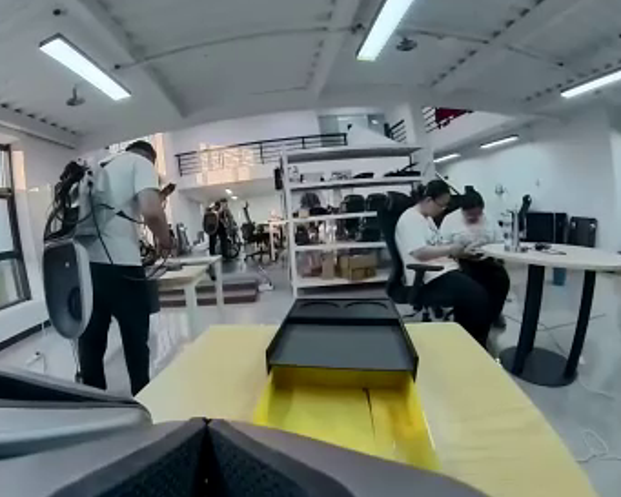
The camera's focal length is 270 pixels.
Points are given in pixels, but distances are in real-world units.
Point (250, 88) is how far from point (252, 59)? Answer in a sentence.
A straight line from point (252, 59) to point (250, 88) would be 1.92 m long.
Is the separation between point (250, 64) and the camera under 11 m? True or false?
True.
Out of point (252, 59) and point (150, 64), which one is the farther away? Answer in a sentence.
Between point (252, 59) and point (150, 64), the greater distance from the camera belongs to point (252, 59).
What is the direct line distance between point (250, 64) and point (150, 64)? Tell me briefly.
Straight-line distance, point (250, 64) to point (150, 64): 3.23 m.
